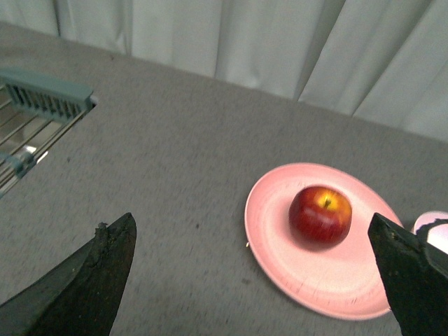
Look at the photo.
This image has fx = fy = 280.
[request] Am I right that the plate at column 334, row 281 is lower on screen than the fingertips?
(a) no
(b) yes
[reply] (b) yes
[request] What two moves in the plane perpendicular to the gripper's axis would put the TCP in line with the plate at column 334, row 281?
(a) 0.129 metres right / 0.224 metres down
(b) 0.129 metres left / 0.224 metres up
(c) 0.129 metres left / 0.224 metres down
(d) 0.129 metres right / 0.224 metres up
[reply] (a) 0.129 metres right / 0.224 metres down
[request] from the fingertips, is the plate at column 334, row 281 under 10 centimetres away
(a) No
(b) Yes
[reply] (a) No
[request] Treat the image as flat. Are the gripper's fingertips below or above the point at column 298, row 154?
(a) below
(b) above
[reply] (a) below
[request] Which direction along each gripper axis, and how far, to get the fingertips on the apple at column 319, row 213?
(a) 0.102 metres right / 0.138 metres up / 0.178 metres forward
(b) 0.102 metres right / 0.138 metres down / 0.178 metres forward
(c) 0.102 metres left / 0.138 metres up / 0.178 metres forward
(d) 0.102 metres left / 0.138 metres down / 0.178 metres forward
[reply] (b) 0.102 metres right / 0.138 metres down / 0.178 metres forward
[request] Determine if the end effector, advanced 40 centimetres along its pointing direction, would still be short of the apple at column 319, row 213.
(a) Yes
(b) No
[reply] (b) No
